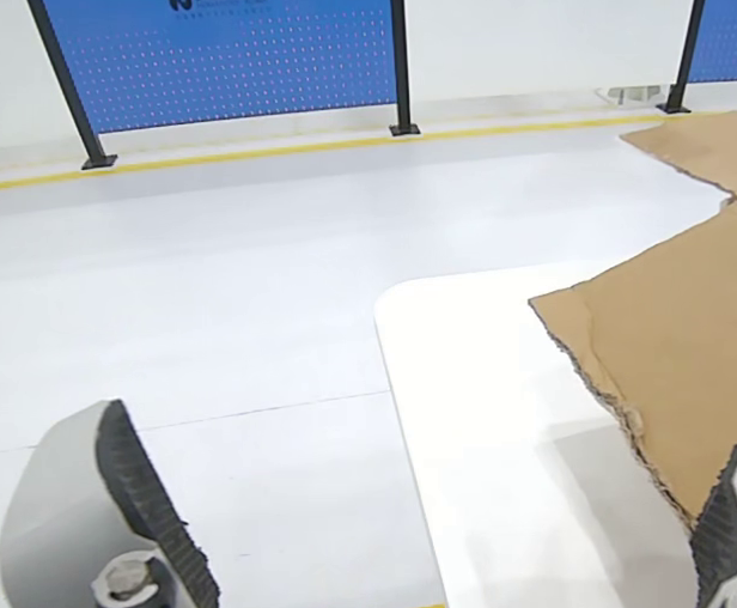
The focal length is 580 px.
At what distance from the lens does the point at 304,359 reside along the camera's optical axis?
1578 mm

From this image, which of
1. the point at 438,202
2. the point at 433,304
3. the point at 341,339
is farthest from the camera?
the point at 438,202

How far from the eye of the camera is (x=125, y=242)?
2211mm

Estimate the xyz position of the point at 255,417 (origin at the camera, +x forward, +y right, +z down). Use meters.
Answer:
(1.404, -0.275, 0.272)

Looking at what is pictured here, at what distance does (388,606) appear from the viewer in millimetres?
962

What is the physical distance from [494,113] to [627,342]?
3027 mm

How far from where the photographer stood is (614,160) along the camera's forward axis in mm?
2588

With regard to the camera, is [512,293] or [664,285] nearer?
[664,285]

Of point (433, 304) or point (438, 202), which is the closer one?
point (433, 304)

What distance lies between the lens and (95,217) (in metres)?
2.404

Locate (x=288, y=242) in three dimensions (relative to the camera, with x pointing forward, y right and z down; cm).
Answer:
(212.8, -27.3, -20.8)

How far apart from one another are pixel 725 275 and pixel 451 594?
7.90 inches

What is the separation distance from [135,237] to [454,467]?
2.108 metres

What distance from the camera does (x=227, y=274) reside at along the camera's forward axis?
1.975 metres

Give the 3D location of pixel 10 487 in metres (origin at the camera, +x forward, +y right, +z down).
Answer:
(1.287, -0.798, 0.402)

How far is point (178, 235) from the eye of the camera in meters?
2.234

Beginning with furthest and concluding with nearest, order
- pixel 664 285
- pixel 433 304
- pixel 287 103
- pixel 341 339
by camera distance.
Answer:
pixel 287 103, pixel 341 339, pixel 433 304, pixel 664 285

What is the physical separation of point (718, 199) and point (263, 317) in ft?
5.955

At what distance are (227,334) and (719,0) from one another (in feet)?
9.167

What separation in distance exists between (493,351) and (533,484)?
0.445ft

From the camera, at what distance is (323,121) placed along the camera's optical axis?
2966 mm

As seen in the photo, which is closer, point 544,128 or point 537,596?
point 537,596

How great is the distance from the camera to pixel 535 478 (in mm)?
340
